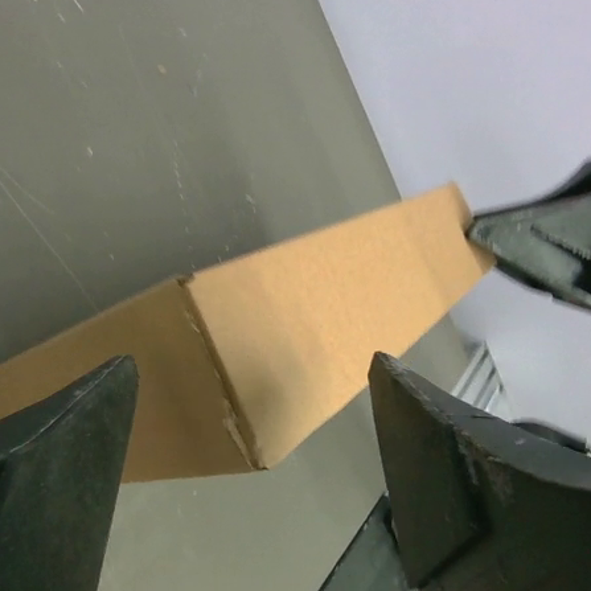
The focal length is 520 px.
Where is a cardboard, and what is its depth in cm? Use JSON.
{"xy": [254, 347], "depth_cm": 15.8}
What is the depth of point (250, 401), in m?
0.150
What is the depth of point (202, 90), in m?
0.469
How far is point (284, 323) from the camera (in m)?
0.171
